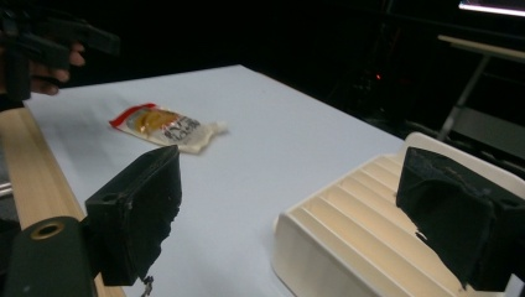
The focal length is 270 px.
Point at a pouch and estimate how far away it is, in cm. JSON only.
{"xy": [164, 126], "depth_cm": 40.9}
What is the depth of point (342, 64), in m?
1.604
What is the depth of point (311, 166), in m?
0.403
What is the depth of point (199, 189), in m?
0.331
